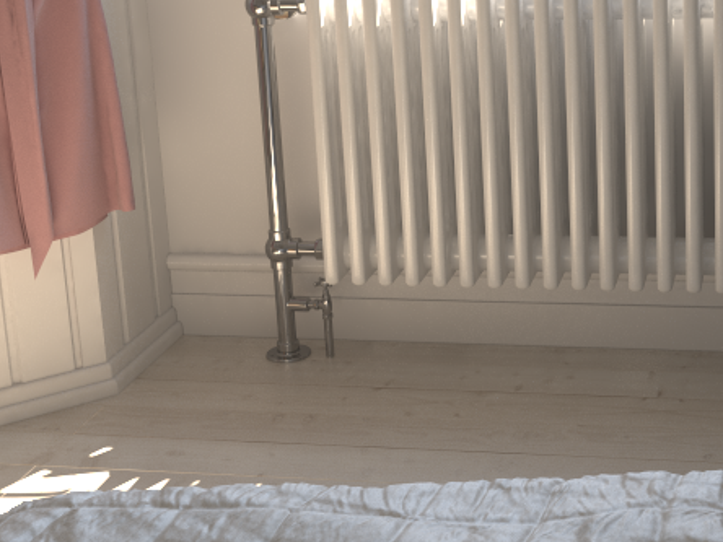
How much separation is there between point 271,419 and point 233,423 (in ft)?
0.19

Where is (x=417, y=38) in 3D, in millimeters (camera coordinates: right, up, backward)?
(93, 392, -2405)

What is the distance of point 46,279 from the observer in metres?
2.44

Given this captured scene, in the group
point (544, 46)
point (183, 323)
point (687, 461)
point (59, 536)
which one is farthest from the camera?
point (183, 323)

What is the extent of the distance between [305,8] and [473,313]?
63 centimetres

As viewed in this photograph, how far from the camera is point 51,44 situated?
2.32 metres

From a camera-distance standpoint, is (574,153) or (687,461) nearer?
(687,461)

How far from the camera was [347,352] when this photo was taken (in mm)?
2635

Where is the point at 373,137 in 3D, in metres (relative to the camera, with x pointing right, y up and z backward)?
(0.02, 0.22, -2.39)

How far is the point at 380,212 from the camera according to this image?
243 centimetres

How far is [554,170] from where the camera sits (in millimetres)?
2330

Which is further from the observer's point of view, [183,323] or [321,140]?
[183,323]

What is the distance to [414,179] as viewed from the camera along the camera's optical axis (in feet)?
7.89

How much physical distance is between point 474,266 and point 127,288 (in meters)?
0.62

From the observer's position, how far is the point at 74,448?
7.68 ft

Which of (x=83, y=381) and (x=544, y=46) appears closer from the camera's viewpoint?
(x=544, y=46)

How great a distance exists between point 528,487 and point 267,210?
177 centimetres

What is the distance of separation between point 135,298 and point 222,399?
10.9 inches

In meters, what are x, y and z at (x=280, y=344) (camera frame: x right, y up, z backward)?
(-0.14, -0.13, -2.62)

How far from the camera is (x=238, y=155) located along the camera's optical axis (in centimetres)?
265

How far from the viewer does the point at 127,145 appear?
256 cm

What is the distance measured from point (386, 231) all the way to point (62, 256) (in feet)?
1.74

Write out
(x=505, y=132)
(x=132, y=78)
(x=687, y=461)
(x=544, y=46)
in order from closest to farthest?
1. (x=687, y=461)
2. (x=544, y=46)
3. (x=505, y=132)
4. (x=132, y=78)
